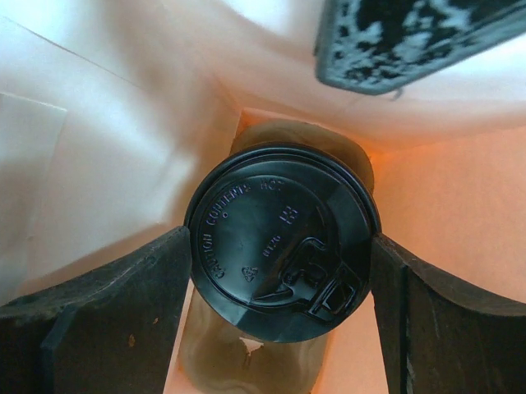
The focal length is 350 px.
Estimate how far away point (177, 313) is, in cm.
12.9
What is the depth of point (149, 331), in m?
0.106
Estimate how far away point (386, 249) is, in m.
0.119
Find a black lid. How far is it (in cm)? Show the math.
Pixel: (283, 217)
Edges: (261, 338), (298, 145)
Size in pixels = sqrt((298 - 261)**2 + (338 - 145)**2) = 197 px
True size ~ 8.3 cm
Distance = focal length * true size / size in pixels = 350 * 8.3 / 197 = 14.7 cm
